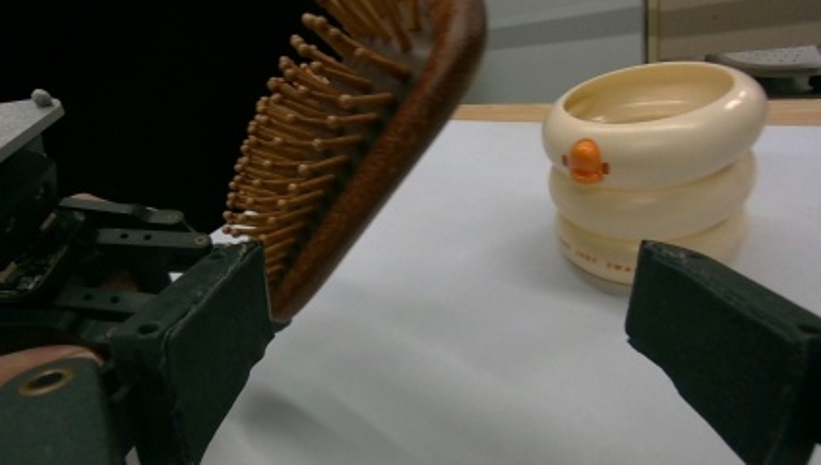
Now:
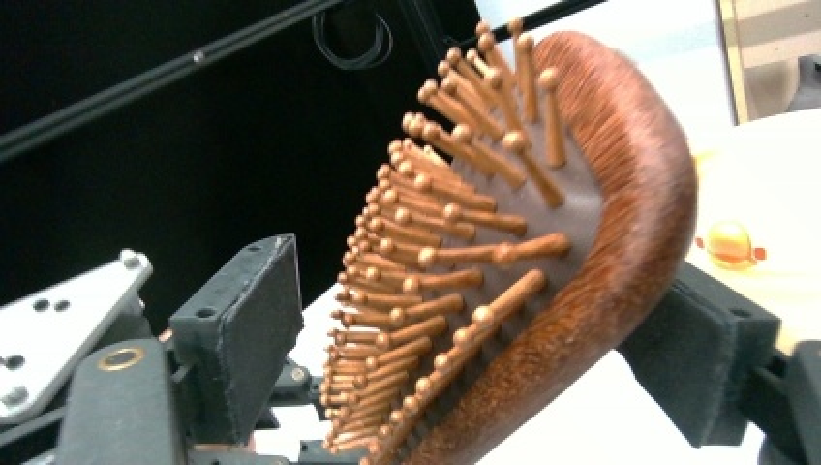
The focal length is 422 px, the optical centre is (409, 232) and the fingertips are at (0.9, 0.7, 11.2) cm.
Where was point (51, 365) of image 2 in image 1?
out of view
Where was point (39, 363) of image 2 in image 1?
out of view
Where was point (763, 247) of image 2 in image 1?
[608, 162]
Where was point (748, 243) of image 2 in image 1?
[597, 158]
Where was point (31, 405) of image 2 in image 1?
out of view
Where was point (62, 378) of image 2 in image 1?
out of view
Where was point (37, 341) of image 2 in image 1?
out of view
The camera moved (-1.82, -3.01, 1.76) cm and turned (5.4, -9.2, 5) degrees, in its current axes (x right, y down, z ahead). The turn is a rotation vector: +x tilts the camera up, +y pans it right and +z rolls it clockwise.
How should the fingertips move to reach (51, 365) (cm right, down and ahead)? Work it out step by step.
Match in image 1: out of view, so can't triangulate
Estimated depth ≈ 12.9 cm
Right of the camera ≈ -11.1 cm
Down from the camera ≈ 4.1 cm
From the fingertips = (right, down, depth) - fingertips = (-11.1, 4.1, 12.9) - (0.9, 0.7, 11.2) = (-12.0, 3.4, 1.7) cm
Would the fingertips close on that exact spot? no
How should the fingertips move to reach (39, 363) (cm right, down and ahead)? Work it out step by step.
Match in image 1: out of view, so can't triangulate
Estimated depth ≈ 12.9 cm
Right of the camera = (x - centre x) * depth / focal length = (39 - 409) * 12.9 / 422 = -11.3 cm
Down from the camera = (y - centre y) * depth / focal length = (363 - 232) * 12.9 / 422 = 4.0 cm
From the fingertips = (right, down, depth) - fingertips = (-11.3, 4.0, 12.9) - (0.9, 0.7, 11.2) = (-12.2, 3.3, 1.7) cm
Would the fingertips close on that exact spot? no
